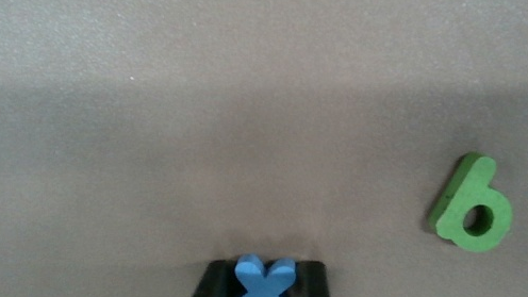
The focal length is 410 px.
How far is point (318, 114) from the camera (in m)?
0.14
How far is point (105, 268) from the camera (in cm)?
15.5
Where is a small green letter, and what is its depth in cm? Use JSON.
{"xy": [466, 194], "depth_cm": 14.1}
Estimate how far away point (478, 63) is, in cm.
14.2
